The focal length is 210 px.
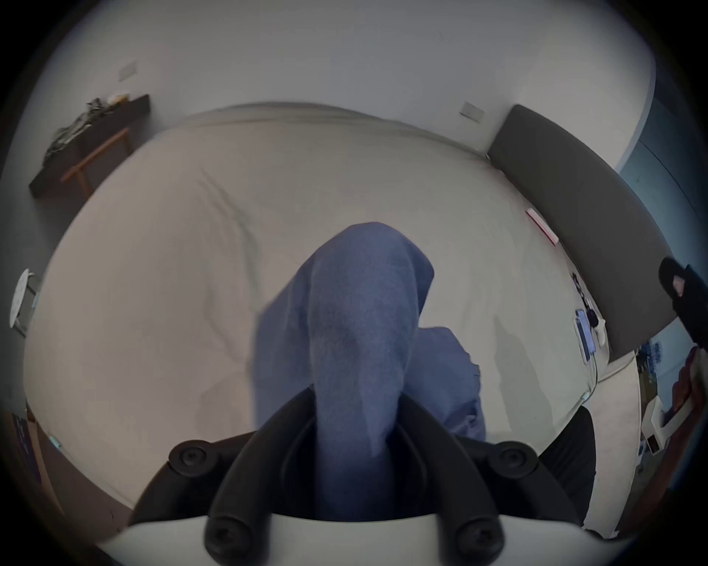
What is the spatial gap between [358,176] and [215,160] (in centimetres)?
40.0

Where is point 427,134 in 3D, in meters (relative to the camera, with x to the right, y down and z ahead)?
(0.430, -0.879, 0.978)

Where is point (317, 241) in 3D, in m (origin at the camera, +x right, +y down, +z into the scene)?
(-0.061, -0.069, 0.335)

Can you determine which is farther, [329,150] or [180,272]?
[329,150]

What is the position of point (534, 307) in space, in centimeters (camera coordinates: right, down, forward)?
(43.7, 5.6, 38.3)

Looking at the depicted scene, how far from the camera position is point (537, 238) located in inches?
23.69

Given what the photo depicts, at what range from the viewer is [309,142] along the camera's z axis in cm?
55.9

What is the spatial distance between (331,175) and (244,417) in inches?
19.75

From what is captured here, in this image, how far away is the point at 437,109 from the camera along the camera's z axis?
92.1cm

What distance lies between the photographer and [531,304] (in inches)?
15.10

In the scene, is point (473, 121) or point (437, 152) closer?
point (437, 152)

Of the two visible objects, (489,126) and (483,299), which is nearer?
(483,299)

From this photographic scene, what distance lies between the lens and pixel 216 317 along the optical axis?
230 millimetres

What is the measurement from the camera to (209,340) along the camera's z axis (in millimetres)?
212

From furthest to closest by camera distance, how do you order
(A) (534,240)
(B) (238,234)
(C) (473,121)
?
(C) (473,121) → (A) (534,240) → (B) (238,234)

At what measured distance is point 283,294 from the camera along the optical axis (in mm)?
262

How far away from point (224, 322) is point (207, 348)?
0.040 m

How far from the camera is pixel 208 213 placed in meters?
0.321

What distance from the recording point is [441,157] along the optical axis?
75.9cm

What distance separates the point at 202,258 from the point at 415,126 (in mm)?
1352

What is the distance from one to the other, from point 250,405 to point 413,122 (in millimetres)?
1465

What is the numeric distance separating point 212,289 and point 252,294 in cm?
6.1

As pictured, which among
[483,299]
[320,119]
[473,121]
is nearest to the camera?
[483,299]
